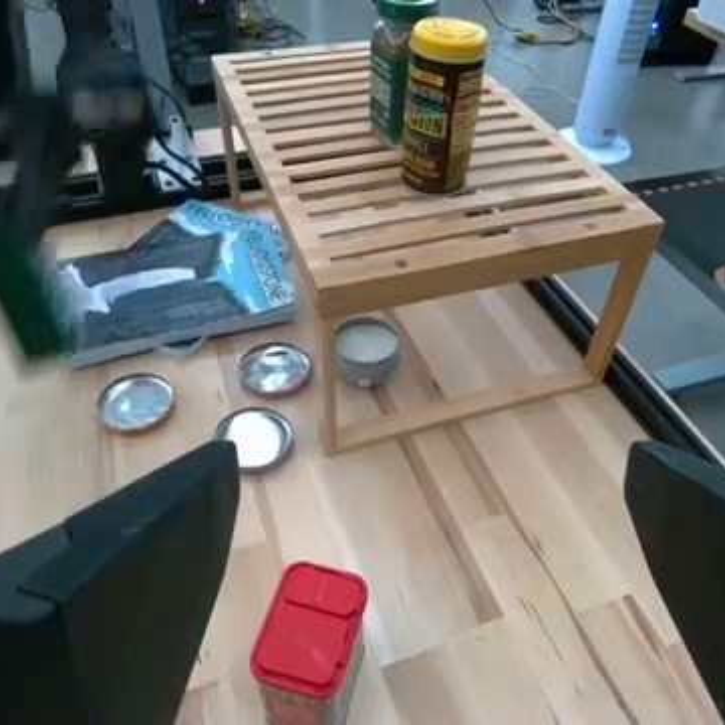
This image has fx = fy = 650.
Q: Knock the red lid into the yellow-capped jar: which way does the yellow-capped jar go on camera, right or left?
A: Right.
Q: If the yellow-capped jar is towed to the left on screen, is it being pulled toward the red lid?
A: Yes.
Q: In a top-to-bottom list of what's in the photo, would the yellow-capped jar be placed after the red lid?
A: No.
